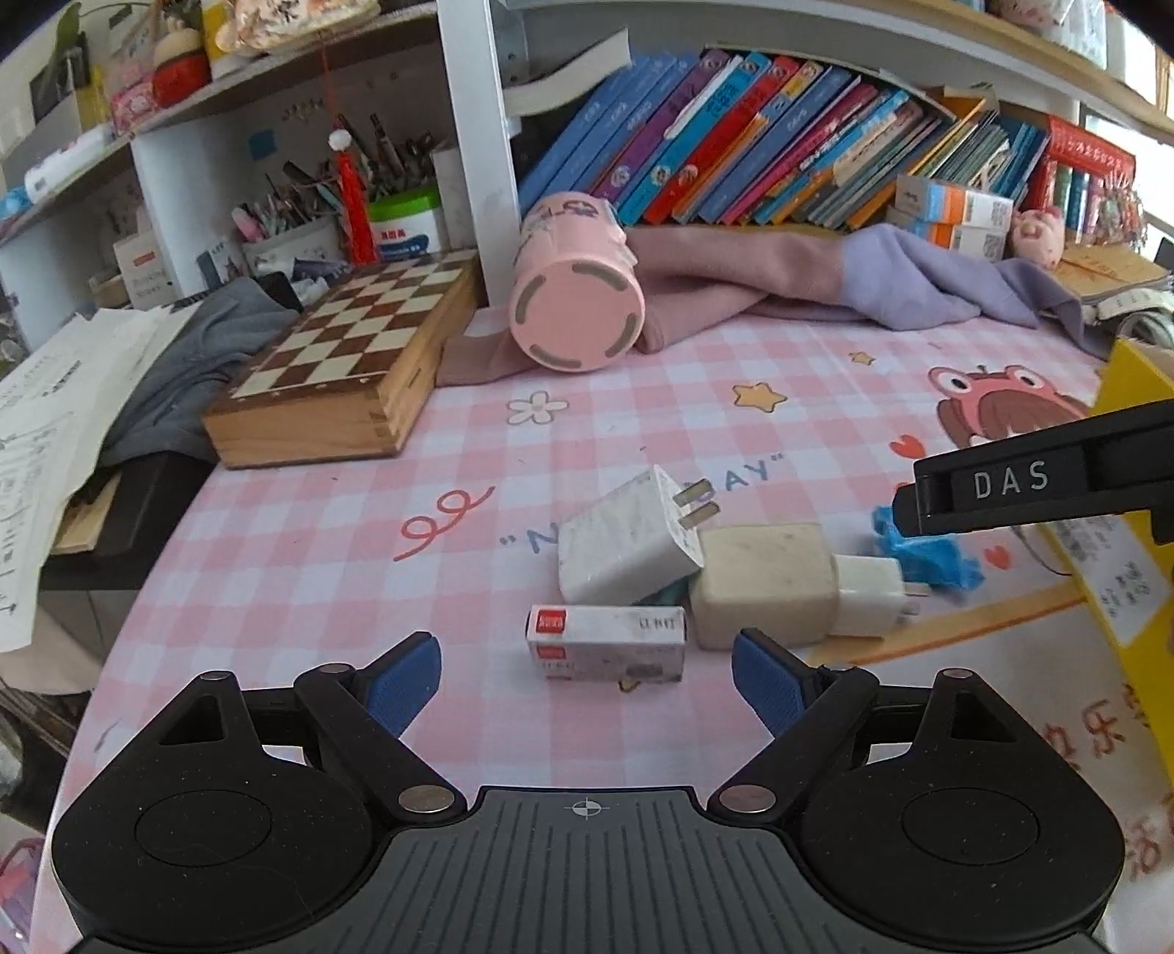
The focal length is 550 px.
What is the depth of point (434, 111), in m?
0.566
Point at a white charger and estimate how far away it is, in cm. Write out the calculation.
Position in the image: (631, 541)
Opposite edges: (558, 578), (694, 509)
Size in pixels = sqrt((694 - 558)^2 + (578 - 509)^2) = 153 px
True size ≈ 5.9 cm
Depth = focal length * true size / size in pixels = 550 * 5.9 / 153 = 21.2 cm
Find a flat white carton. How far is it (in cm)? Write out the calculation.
Position in the image: (609, 650)
Opposite edges: (527, 642), (686, 645)
Size in pixels = sqrt((686 - 527)^2 + (645 - 642)^2) = 159 px
True size ≈ 5.4 cm
Depth = focal length * true size / size in pixels = 550 * 5.4 / 159 = 18.7 cm
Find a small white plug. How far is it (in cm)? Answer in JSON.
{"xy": [873, 586], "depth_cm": 18.8}
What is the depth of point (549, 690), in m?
0.201
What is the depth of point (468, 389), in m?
0.367
